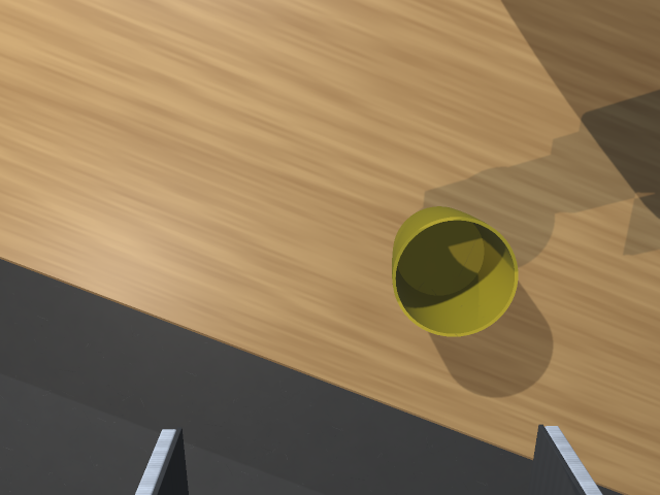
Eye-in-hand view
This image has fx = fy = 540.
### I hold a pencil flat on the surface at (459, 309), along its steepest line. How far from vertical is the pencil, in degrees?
4°.

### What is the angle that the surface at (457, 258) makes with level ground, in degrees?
0°.

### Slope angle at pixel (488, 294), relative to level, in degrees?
87°.

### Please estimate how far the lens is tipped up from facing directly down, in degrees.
13°.

